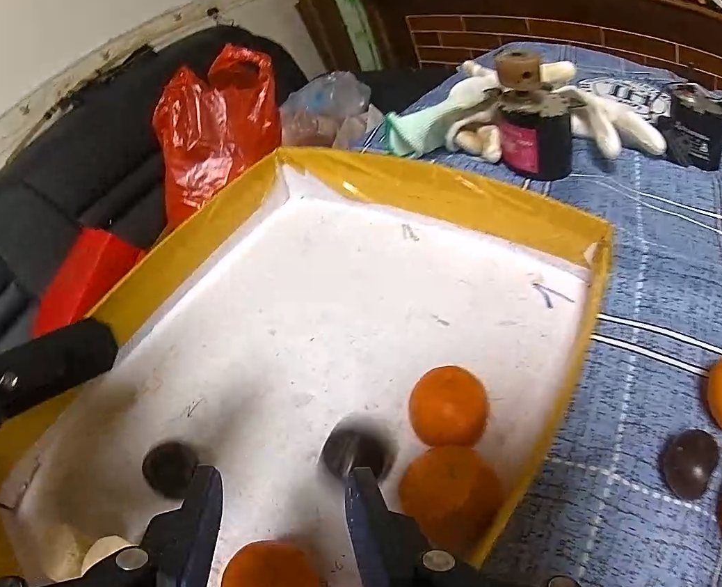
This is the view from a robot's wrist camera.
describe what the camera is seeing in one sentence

A black two-fingered gripper reaches over a shallow white box with yellow edges holding orange and dark round fruit-like items, set by a blue patterned cloth with gloves and dark containers on it, with a red plastic bag on a black seat behind.

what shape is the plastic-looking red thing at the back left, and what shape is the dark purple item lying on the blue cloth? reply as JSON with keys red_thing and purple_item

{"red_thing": "irregular, crumpled", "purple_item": "oval"}

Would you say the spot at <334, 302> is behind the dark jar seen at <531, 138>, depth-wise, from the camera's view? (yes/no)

no

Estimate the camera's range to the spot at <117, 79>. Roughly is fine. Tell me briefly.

951 mm or so.

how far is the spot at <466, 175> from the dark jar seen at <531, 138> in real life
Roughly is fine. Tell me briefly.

Just about 88 mm.

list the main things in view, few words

gripper, shallow box, orange fruits, dark round items, gloves, dark containers, red bag, blue cloth

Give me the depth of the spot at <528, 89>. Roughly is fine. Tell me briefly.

Roughly 260 mm from the viewpoint.

